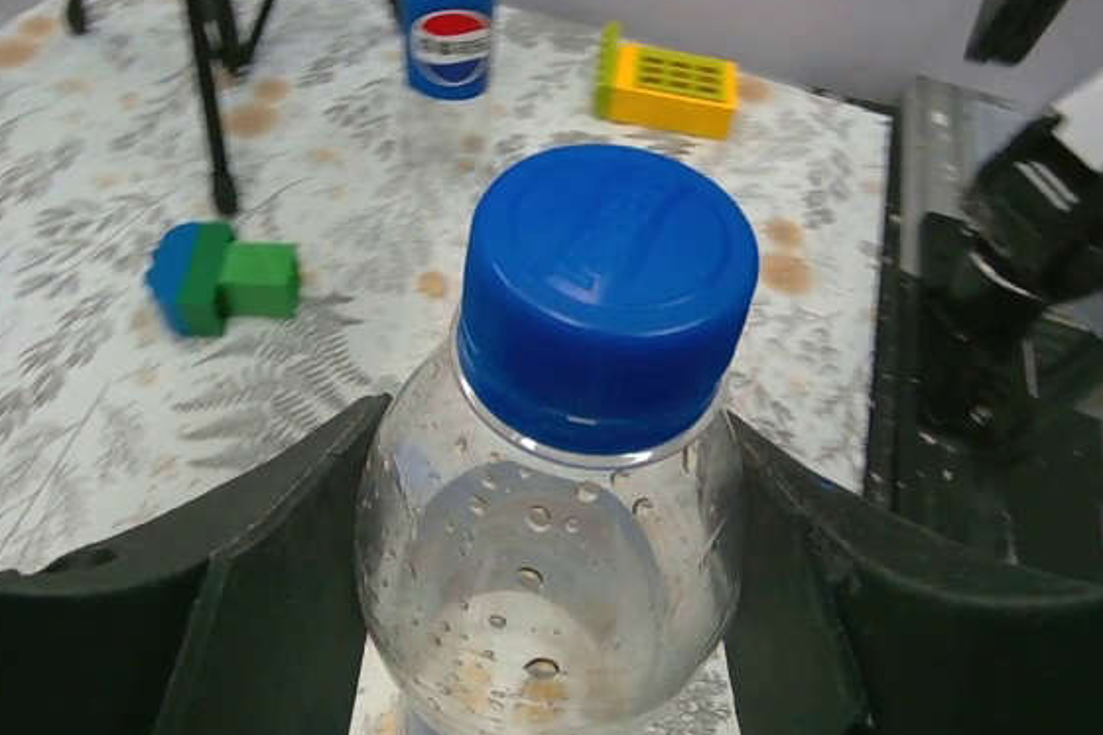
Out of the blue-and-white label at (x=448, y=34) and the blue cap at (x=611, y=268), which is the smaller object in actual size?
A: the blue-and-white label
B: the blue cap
B
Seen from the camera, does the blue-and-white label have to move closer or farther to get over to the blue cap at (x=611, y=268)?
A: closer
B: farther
A
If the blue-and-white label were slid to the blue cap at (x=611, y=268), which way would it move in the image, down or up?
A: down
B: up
A
